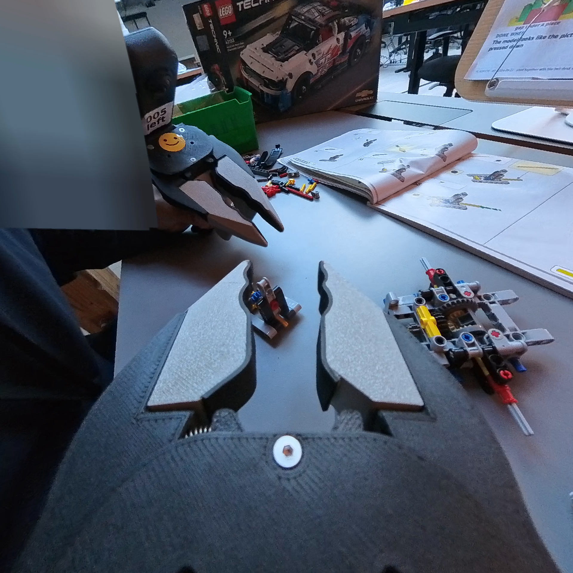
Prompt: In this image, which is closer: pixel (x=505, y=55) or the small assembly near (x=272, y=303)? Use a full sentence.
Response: When pixel (x=505, y=55) and the small assembly near (x=272, y=303) are compared by distance to the camera, the closer is the small assembly near (x=272, y=303).

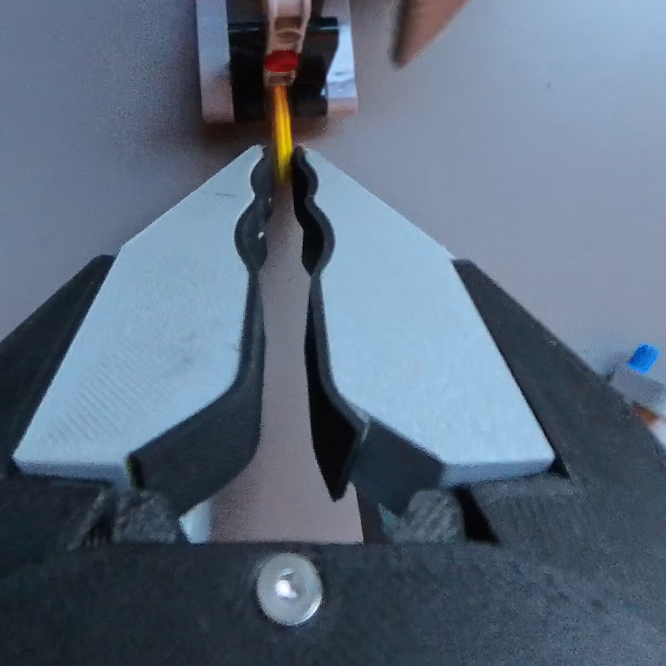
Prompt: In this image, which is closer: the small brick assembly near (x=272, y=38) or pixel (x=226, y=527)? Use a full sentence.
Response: When the small brick assembly near (x=272, y=38) and pixel (x=226, y=527) are compared by distance to the camera, the closer is the small brick assembly near (x=272, y=38).

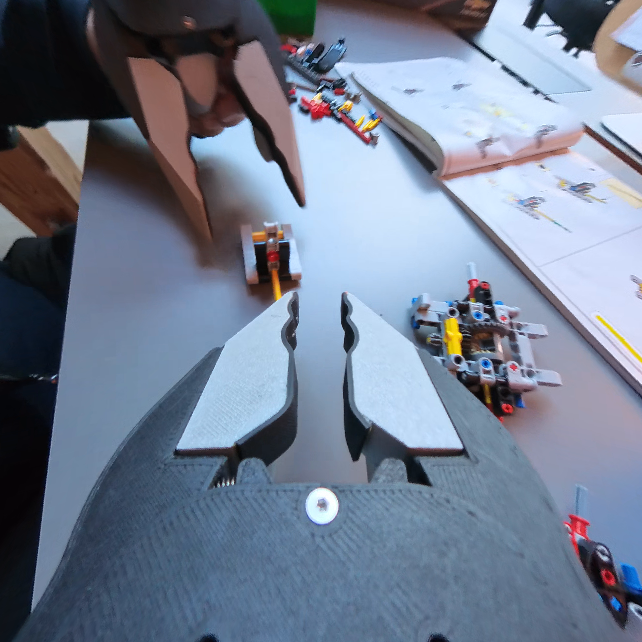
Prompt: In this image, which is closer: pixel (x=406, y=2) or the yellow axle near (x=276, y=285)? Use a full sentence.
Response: When pixel (x=406, y=2) and the yellow axle near (x=276, y=285) are compared by distance to the camera, the closer is the yellow axle near (x=276, y=285).

